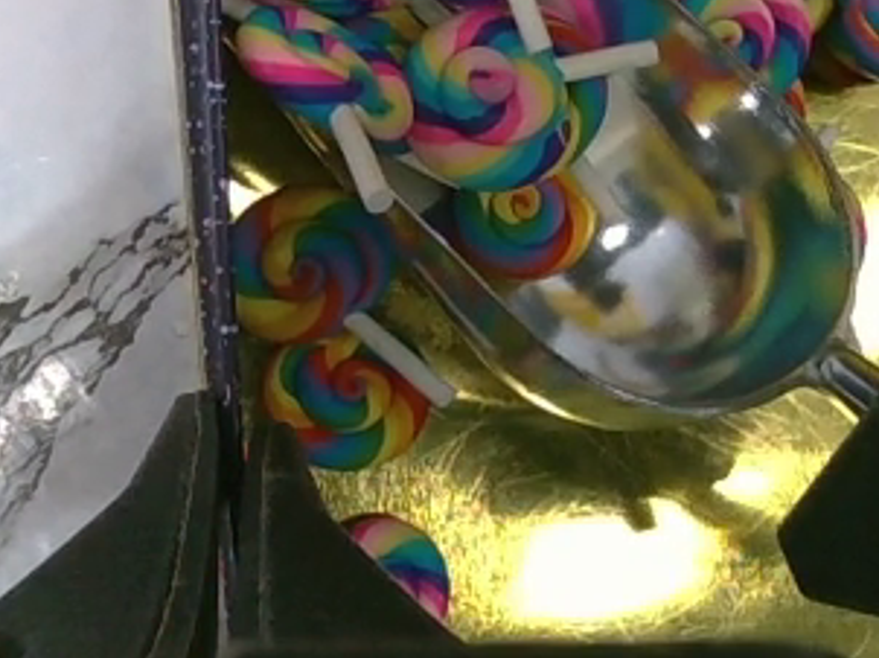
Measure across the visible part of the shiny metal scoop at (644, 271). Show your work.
Real size ≈ 5.6 cm
Edge pixels: (513, 388), (805, 129)
Size in the image = √((805 − 513)² + (388 − 129)²) = 390 px
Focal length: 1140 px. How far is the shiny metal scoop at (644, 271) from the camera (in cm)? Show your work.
Depth = focal length × real size ÷ size in the image = 1140 × 5.6 ÷ 390 = 16.4 cm
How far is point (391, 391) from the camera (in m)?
0.18
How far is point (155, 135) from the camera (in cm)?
19.2
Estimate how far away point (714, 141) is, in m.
0.17
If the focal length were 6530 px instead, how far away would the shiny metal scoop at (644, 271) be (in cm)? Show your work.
Depth = focal length × real size ÷ size in the image = 6530 × 5.6 ÷ 390 = 93.8 cm
